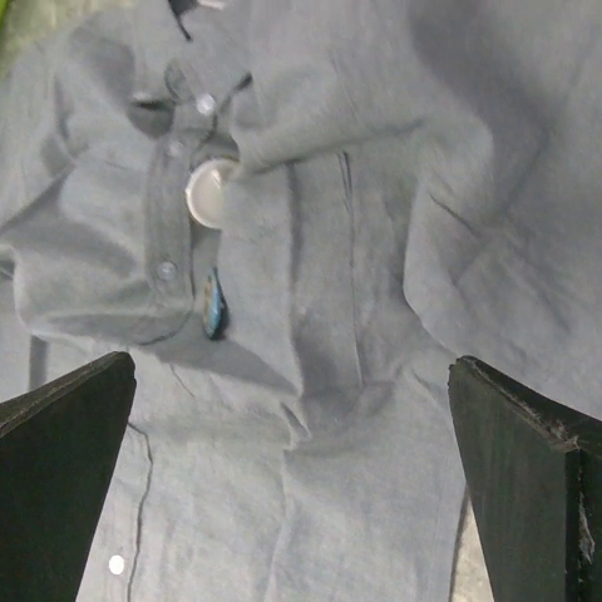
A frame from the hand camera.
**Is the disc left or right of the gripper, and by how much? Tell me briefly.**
The left/right displacement of the disc relative to the tool tip is 0.053 m left.

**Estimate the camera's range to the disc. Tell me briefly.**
The disc sits 0.303 m from the camera.

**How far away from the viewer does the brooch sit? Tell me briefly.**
Relative to the camera, the brooch sits at a depth of 0.312 m.

